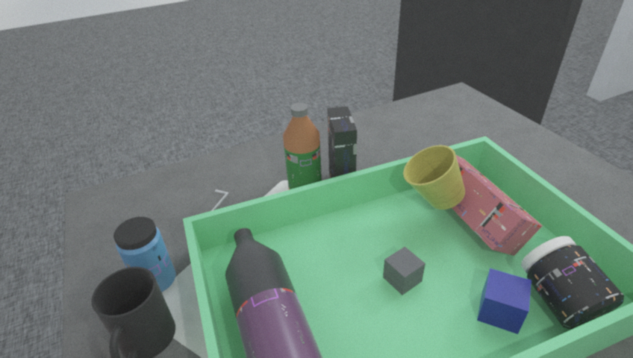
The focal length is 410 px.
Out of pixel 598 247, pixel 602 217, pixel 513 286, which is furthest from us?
pixel 602 217

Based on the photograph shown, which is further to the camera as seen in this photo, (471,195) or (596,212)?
(596,212)

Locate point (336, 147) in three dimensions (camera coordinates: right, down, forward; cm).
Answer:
(3.5, -5.6, 72.5)

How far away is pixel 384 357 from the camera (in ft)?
1.805

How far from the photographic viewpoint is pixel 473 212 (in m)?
0.681

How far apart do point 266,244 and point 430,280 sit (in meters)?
0.281

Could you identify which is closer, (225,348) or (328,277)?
(225,348)

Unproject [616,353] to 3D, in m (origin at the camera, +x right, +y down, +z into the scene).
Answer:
(0.398, 0.231, 0.545)

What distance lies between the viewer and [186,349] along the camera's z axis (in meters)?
0.574

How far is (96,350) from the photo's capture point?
0.578 meters

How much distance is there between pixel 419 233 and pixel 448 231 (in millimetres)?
51

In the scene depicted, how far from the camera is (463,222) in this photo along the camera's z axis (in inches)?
29.21

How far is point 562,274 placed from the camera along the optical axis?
1.783 feet

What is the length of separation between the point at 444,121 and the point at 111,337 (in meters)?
0.842

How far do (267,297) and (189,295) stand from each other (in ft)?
0.600

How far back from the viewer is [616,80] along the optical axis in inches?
90.75

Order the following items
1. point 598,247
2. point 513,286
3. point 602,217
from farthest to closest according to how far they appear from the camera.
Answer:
1. point 602,217
2. point 598,247
3. point 513,286

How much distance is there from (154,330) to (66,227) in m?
0.367

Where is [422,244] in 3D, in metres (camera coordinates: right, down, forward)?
(0.182, 0.112, 0.705)

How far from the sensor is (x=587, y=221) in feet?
2.100

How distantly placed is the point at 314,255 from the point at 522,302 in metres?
0.316

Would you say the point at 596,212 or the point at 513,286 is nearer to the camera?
the point at 513,286

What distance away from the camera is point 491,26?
5.041 feet
